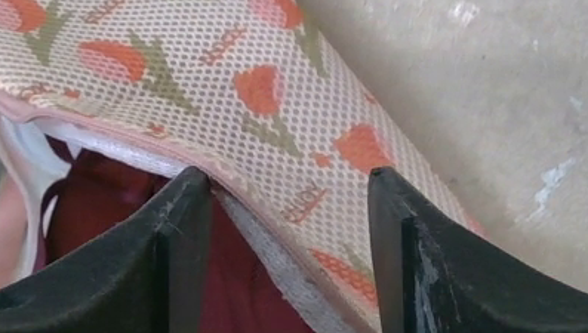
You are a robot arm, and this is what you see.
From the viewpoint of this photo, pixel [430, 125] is 257 mm away.
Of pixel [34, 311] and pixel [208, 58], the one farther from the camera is pixel [208, 58].
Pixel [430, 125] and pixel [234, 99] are 81 mm apart.
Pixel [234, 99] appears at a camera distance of 230 mm.
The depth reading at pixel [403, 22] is 271 mm.
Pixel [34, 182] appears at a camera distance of 372 mm.
